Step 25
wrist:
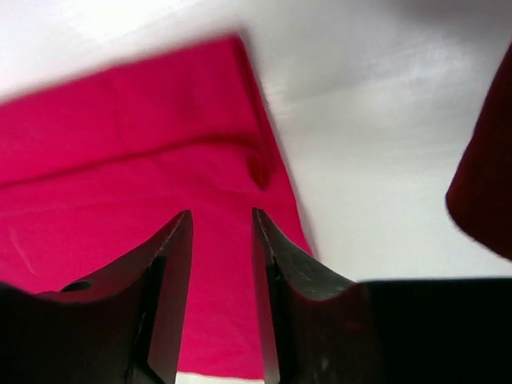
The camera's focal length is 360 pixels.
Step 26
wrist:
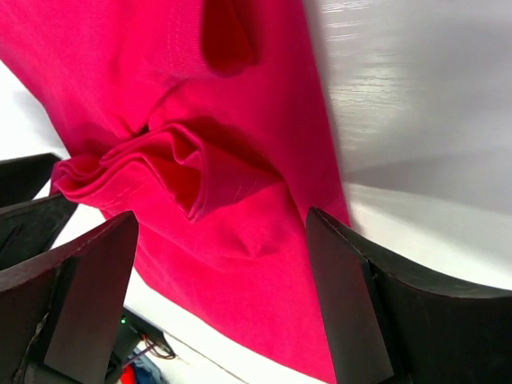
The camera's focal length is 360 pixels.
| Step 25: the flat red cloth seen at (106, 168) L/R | left |
